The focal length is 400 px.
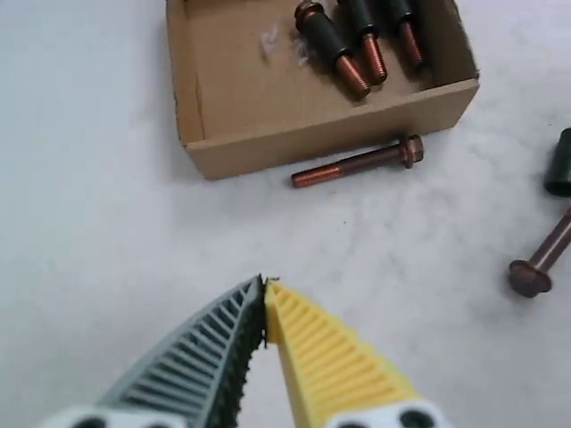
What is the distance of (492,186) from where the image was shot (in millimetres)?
241

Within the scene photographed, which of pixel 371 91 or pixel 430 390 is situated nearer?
pixel 430 390

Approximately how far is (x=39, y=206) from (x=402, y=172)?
0.25m

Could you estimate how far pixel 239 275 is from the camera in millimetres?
248

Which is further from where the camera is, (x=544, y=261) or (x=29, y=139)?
(x=29, y=139)

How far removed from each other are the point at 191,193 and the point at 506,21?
24.9cm

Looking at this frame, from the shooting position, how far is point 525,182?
239mm

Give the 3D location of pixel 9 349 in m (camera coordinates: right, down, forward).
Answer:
(-0.169, 0.083, 0.246)

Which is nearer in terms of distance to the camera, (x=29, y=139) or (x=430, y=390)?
(x=430, y=390)

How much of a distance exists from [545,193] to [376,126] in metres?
0.10

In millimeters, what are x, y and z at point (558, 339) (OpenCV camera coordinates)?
(142, 65, 209)

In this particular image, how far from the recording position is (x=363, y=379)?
3.52 inches

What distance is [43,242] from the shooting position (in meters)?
0.27

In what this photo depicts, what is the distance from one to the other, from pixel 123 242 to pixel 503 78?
0.27 metres

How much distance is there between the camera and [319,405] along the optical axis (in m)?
0.08

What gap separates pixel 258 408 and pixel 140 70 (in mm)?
258

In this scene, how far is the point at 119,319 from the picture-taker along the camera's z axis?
0.25 metres

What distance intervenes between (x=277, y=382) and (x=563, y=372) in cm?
14.7

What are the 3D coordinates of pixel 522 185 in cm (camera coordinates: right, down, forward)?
(14.0, -1.7, 23.9)

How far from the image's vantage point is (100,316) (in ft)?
0.82

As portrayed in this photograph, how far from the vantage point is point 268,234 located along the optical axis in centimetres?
25.6
